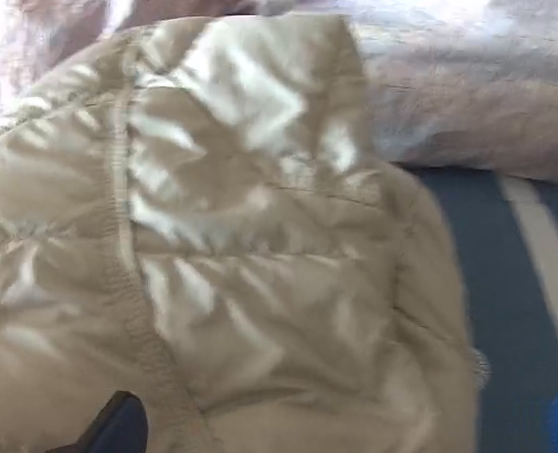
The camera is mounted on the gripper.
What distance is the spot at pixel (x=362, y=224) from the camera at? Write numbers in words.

one hundred seventy-three millimetres

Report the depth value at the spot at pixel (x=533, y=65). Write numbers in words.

three hundred twelve millimetres

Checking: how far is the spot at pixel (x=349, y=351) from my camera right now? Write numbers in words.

one hundred thirty-eight millimetres

